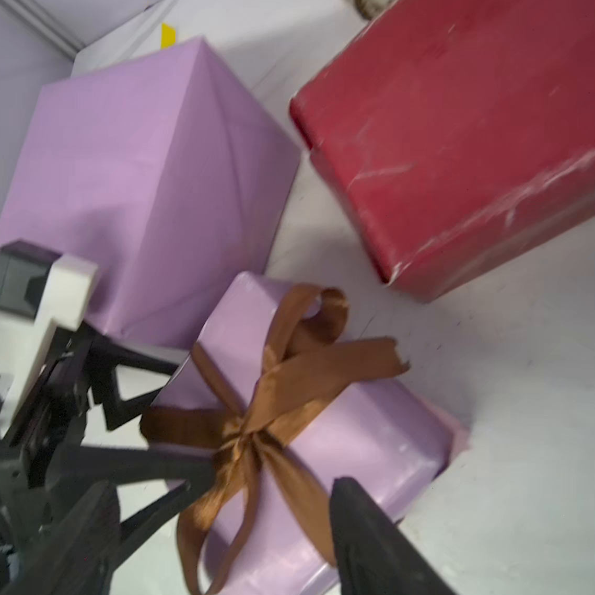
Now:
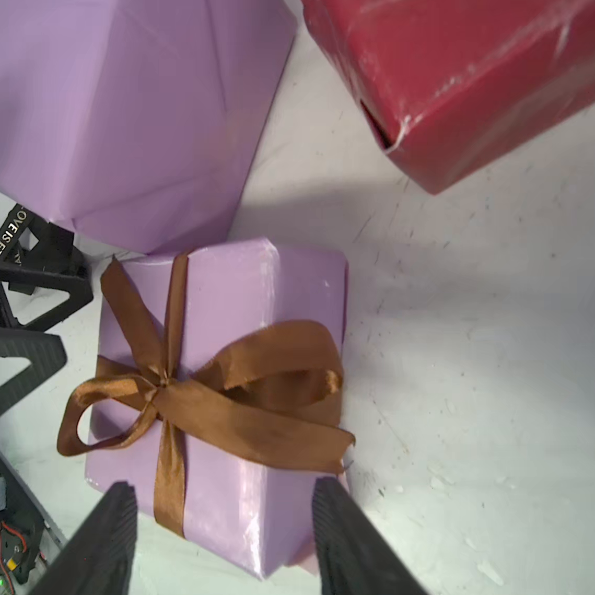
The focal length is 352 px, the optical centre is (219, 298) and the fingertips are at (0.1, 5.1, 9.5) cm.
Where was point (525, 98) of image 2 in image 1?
[489, 248]
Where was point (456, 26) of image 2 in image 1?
[431, 201]
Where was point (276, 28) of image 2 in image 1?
[284, 159]
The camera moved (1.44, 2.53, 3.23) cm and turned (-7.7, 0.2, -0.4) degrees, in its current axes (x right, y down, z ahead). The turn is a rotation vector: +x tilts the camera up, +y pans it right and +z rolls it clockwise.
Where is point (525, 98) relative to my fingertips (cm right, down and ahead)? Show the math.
Same point in image 1: (489, 248)
Lens distortion: small, but non-square pixels can throw off triangulation
Estimated depth ≈ 12.7 cm
Right of the camera ≈ 11.1 cm
Down from the camera ≈ -6.7 cm
From the fingertips = (right, down, depth) - fingertips = (11.1, -6.7, 12.7) - (0.1, 5.1, 9.5) = (11.0, -11.8, 3.2) cm
Would the fingertips close on that exact spot? no
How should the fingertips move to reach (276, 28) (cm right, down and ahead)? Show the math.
Same point in image 1: (284, 159)
Lens distortion: small, but non-square pixels can throw off triangulation
Estimated depth ≈ 22.7 cm
Right of the camera ≈ 3.7 cm
Down from the camera ≈ -16.3 cm
From the fingertips = (right, down, depth) - fingertips = (3.7, -16.3, 22.7) - (0.1, 5.1, 9.5) = (3.6, -21.4, 13.2) cm
Would the fingertips close on that exact spot? no
